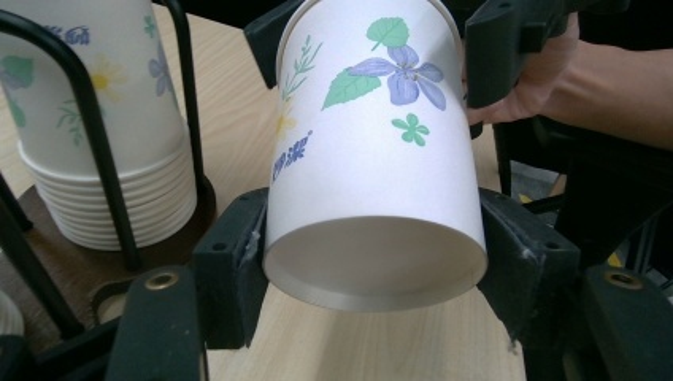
The range from the camera to point 292,216 is 3 in.
In this image, the depth of point 315,237 is roughly 3 in.
Of the pair point 157,264 and point 42,72, the one farther out is point 157,264.
